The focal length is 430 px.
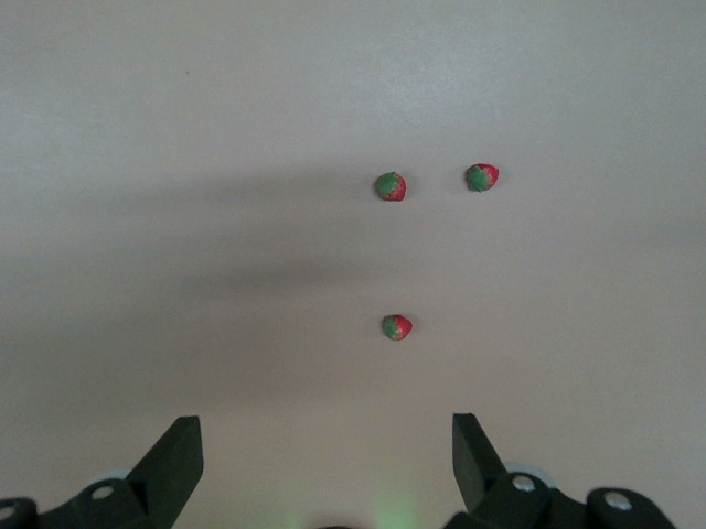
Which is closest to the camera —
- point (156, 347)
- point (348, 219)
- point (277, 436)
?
point (348, 219)

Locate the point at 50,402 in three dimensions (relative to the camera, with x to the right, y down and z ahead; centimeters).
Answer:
(-43.5, 19.5, 60.1)

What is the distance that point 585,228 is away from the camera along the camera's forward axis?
0.512 metres

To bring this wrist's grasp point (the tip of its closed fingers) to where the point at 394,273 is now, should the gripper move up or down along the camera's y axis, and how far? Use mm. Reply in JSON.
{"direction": "up", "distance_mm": 50}

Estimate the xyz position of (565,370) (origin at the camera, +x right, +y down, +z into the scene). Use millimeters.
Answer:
(283, 142, 574)

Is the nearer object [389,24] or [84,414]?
[389,24]

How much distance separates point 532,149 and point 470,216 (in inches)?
3.99

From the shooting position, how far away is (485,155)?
0.487 m

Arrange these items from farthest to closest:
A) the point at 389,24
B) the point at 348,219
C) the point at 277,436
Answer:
the point at 277,436
the point at 348,219
the point at 389,24

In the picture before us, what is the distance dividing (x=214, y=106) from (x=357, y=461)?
51.9 centimetres

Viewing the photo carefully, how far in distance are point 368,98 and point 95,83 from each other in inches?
11.97

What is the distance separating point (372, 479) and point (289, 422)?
6.22 inches

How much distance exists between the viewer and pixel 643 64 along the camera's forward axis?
45.3 centimetres

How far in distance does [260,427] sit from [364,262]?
290 mm

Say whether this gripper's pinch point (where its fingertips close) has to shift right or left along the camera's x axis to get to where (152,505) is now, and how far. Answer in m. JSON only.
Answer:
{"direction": "left", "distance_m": 0.044}

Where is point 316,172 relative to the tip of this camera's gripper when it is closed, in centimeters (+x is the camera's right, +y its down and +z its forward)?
(-3.5, -16.9, 33.3)

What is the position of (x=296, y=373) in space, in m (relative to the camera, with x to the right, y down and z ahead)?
(-0.081, 0.146, 0.582)

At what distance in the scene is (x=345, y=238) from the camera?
0.521 meters

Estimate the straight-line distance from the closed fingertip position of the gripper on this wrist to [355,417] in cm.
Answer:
46.7

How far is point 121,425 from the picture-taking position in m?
0.612

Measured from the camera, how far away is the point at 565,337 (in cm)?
55.8

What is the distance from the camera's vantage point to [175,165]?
0.497 meters

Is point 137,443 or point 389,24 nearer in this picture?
point 389,24

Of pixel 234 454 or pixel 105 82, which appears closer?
pixel 105 82

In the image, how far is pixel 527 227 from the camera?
1.683ft

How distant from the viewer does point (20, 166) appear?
500 mm

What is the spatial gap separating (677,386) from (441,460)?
1.117 ft
